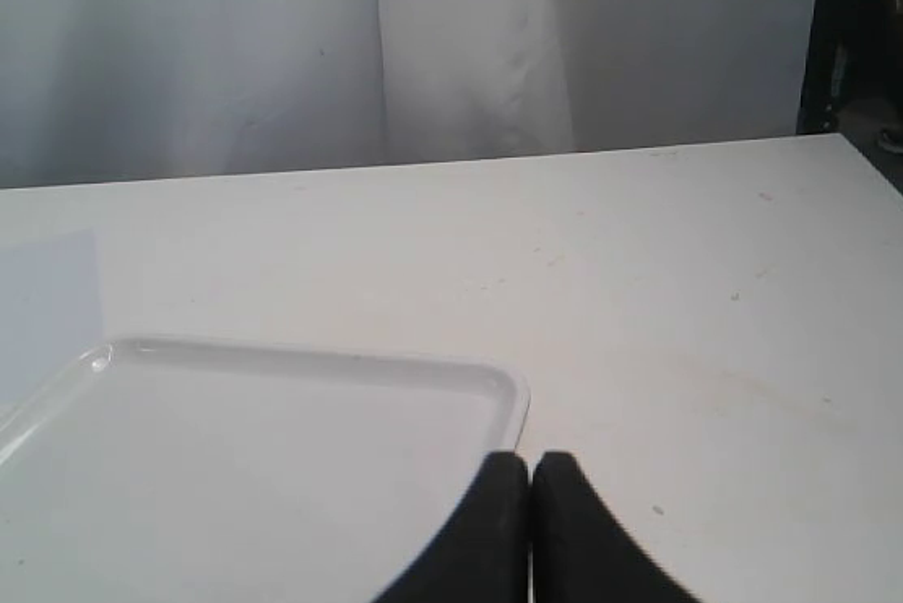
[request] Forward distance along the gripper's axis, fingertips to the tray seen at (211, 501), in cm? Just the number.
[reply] 21.9
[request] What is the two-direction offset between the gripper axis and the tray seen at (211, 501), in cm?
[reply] left 13.9, then down 12.7
